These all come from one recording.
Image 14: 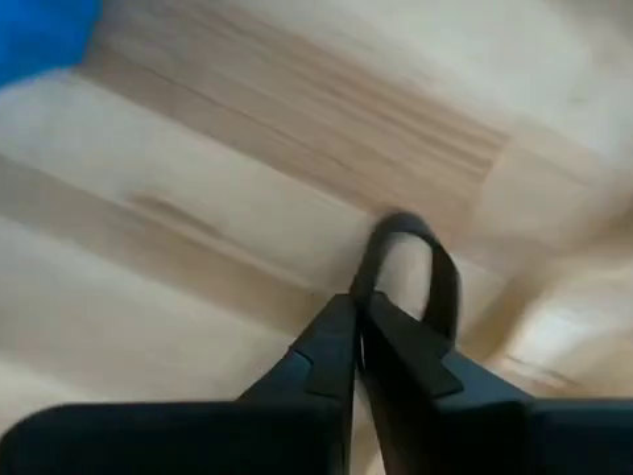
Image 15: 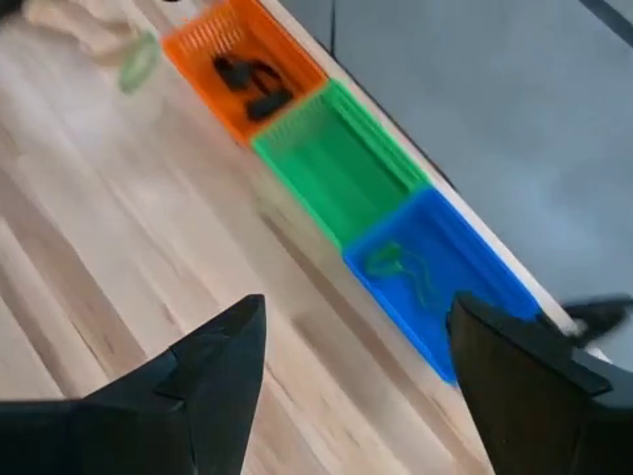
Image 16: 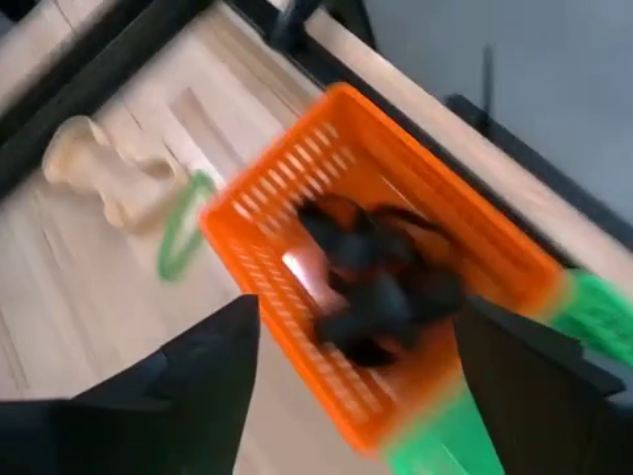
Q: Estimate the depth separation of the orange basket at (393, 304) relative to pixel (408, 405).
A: 1.5 in
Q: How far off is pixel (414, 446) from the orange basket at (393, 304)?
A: 2.6 in
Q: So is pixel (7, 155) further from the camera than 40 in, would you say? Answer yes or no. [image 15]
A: No
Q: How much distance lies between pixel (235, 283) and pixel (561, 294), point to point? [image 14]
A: 4.0 in
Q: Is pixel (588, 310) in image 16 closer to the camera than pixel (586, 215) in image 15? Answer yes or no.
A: Yes
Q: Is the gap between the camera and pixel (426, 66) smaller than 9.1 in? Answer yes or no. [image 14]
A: Yes
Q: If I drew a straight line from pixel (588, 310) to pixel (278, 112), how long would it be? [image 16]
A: 9.1 in
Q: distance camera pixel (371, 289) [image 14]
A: 5.1 in
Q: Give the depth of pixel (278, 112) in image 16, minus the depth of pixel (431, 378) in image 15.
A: -4.5 in
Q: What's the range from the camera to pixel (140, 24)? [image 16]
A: 14.8 in
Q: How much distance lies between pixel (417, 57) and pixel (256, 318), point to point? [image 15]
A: 61.9 in
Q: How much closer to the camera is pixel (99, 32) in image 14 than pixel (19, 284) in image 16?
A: 9.5 in
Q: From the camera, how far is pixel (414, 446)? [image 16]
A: 7.0 in
